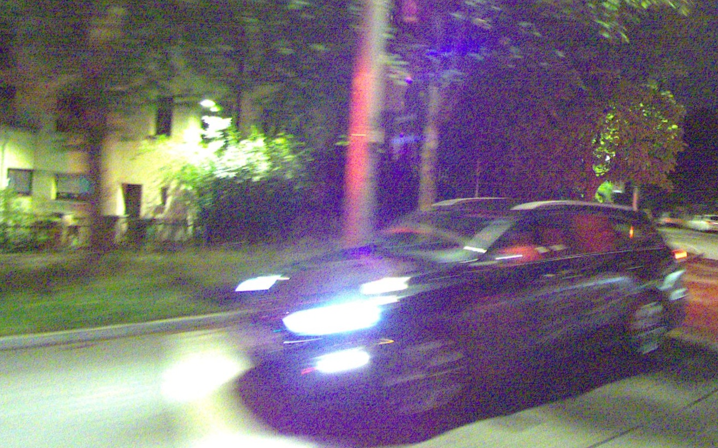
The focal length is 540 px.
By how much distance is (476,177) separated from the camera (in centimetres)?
1585

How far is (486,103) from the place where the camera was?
13163 mm

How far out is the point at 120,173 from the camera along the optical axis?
1716 cm

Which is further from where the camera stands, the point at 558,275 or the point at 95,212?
the point at 95,212

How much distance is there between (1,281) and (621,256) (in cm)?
655

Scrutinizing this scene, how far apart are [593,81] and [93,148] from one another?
14.5 m

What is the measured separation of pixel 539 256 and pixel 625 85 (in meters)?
13.1

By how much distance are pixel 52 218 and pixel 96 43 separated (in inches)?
343

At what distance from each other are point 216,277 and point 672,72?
17.9 m

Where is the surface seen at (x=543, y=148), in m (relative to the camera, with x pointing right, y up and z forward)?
(5.13, 2.01, 14.48)

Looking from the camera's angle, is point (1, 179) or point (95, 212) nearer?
point (95, 212)

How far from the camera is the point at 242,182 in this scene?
15069 mm

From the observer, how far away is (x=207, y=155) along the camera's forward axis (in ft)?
50.0

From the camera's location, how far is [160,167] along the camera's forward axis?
1620 cm

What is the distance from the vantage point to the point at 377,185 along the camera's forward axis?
52.8 feet

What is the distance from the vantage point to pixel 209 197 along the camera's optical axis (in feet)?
48.7

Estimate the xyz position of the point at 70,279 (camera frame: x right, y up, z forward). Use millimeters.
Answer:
(-3405, -618, 6671)

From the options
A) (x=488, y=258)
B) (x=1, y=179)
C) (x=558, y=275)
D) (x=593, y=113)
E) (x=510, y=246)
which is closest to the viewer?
(x=488, y=258)

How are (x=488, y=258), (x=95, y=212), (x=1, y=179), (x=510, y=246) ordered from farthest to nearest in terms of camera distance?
(x=1, y=179)
(x=95, y=212)
(x=510, y=246)
(x=488, y=258)

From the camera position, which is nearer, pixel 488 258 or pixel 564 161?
pixel 488 258

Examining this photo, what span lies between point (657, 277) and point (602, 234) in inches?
31.8

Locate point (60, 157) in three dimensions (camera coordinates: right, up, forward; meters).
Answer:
(-9.66, 2.10, 18.06)

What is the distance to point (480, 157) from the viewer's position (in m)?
15.3
